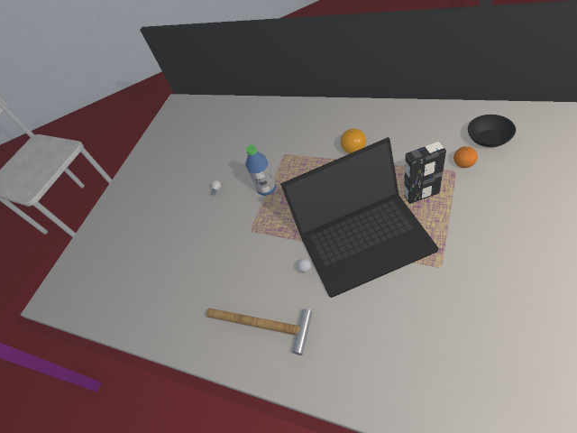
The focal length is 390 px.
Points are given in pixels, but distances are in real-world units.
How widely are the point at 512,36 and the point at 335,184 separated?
2.251 feet

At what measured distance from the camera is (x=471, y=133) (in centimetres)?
121.8

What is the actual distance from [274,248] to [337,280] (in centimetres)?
22.1

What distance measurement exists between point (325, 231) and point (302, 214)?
0.298 ft

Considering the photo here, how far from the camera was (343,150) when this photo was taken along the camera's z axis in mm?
1280

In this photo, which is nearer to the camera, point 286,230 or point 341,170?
point 341,170

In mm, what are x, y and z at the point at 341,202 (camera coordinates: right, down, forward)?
(152, -40, 1111)

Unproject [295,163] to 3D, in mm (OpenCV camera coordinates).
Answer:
(25, -181, 1330)

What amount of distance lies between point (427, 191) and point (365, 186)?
0.179 meters

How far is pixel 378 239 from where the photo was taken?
1.081 metres

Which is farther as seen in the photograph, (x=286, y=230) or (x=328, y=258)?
(x=286, y=230)

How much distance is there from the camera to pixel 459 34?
3.918 feet

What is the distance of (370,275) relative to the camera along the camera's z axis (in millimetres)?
1026

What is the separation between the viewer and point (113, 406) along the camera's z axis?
1.670 m

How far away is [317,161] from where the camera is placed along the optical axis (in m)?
1.312

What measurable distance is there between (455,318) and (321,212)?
433 mm

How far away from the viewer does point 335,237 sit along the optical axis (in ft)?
3.649

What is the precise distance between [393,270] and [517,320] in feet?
0.954

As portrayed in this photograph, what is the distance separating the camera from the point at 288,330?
3.199 feet

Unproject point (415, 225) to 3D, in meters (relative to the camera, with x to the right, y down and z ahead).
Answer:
(0.350, 0.026, 1.082)
